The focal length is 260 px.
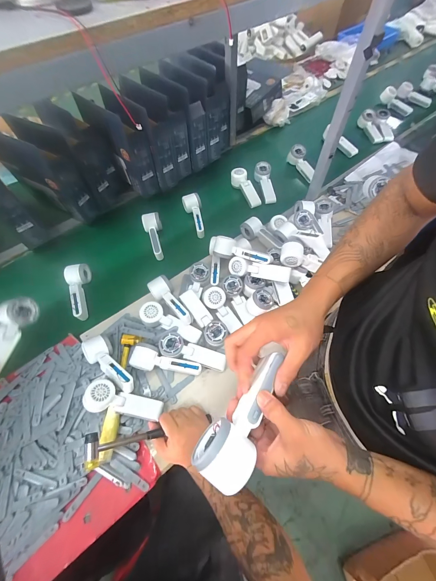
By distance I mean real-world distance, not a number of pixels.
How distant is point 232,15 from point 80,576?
49.04 inches

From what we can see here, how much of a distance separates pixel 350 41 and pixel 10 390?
86.94 inches

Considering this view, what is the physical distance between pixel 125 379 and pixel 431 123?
161.1cm

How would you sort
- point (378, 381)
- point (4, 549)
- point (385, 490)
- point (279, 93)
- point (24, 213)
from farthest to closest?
1. point (279, 93)
2. point (24, 213)
3. point (4, 549)
4. point (378, 381)
5. point (385, 490)

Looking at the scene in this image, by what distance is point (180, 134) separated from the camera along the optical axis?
33.42 inches

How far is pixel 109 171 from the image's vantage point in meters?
0.88

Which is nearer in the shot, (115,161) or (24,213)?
(24,213)

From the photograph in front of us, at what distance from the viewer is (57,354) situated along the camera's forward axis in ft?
2.17

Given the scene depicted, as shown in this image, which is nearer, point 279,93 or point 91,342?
point 91,342

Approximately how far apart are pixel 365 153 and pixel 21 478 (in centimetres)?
149.3

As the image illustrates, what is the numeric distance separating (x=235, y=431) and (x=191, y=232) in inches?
27.85

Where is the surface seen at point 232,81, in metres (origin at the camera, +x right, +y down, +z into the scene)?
(0.053, -0.730, 0.873)

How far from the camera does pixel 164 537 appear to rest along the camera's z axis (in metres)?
0.65

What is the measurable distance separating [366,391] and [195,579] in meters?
0.57

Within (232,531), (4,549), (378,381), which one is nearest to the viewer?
(378,381)

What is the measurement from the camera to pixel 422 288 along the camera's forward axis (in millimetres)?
258

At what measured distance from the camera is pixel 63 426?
23.00 inches

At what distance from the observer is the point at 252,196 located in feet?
2.99

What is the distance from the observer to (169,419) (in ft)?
1.75

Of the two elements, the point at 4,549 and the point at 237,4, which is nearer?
the point at 237,4

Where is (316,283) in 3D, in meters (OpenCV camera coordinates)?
(0.144, -0.012, 0.369)

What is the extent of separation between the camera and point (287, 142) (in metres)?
1.14

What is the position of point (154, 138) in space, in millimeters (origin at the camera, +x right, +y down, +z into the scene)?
(-195, -474, 794)
